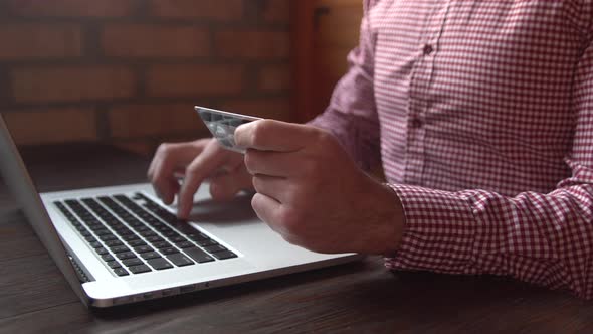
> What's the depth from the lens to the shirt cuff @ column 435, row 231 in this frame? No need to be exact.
33 inches
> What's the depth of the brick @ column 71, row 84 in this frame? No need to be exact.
62 inches
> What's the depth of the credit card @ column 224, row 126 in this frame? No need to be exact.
31 inches
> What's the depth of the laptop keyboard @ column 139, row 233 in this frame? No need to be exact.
35 inches
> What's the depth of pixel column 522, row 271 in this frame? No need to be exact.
32 inches
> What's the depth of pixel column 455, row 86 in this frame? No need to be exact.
42 inches
